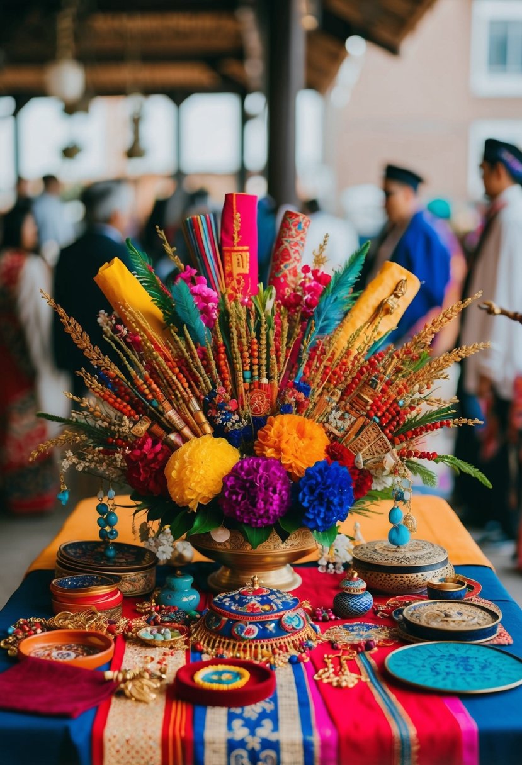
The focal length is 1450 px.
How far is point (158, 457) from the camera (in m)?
2.265
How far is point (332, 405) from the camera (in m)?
2.307
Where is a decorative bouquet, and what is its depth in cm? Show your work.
Position in the image: (256, 390)
Edges: (45, 414), (476, 421)
Span in pixels = sqrt((476 - 45)^2 + (421 - 414)^2) = 431 px
Real span: about 68.7 cm
Distance from the camera = focal length * real span / span in pixels = 1450 * 68.7 / 431 = 231.1 cm
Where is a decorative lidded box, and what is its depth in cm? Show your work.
Position in the image: (255, 625)
Edges: (195, 625), (313, 626)
Span in pixels = sqrt((313 - 195)^2 + (626 - 625)^2) = 118 px
Real span: about 17.4 cm
Distance from the camera = focal length * real span / span in pixels = 1450 * 17.4 / 118 = 213.8 cm
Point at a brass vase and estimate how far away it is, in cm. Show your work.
Position in the image: (255, 560)
Edges: (201, 553), (316, 549)
Span in pixels = sqrt((316 - 201)^2 + (553 - 549)^2) = 115 px
Real span: about 18.3 cm
Distance from the camera = focal length * real span / span in pixels = 1450 * 18.3 / 115 = 230.7 cm
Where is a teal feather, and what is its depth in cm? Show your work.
Position in the image: (336, 297)
Edges: (309, 346), (368, 241)
Span in pixels = sqrt((368 - 309)^2 + (346 - 241)^2) = 120 px
Real span: about 19.6 cm
Distance from the camera = focal length * real span / span in pixels = 1450 * 19.6 / 120 = 236.8 cm
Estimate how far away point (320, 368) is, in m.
2.317
